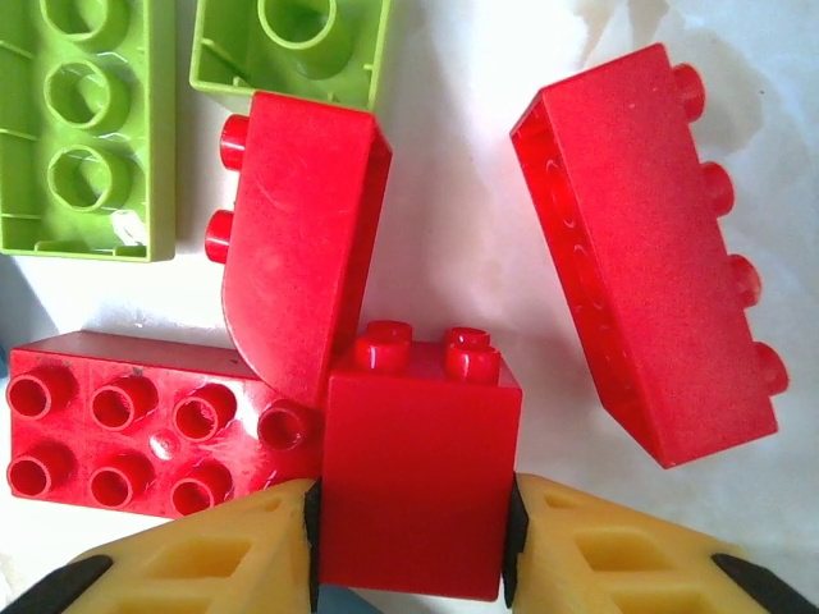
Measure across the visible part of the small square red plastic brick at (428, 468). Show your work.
True size: about 3.2 cm
Edge pixels: (323, 458), (513, 477)
Apparent size = sqrt((513 - 323)^2 + (477 - 458)^2) = 191 px
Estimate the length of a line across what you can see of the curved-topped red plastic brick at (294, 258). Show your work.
True size: about 4.5 cm
Edge pixels: (269, 385), (325, 105)
Apparent size = sqrt((325 - 269)^2 + (385 - 105)^2) = 286 px
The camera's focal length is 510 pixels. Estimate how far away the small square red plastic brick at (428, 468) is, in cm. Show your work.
Distance from the camera = focal length * true size / apparent size = 510 * 3.2 / 191 = 8.5 cm
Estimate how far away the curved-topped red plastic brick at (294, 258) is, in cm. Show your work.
Distance from the camera = focal length * true size / apparent size = 510 * 4.5 / 286 = 8.0 cm
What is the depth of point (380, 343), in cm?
8.6
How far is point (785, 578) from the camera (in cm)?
11.6
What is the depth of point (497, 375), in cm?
8.5
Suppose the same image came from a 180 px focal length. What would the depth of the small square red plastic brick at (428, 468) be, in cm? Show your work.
Distance from the camera = focal length * true size / apparent size = 180 * 3.2 / 191 = 3.0 cm
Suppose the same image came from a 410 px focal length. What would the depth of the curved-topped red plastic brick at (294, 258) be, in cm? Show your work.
Distance from the camera = focal length * true size / apparent size = 410 * 4.5 / 286 = 6.5 cm
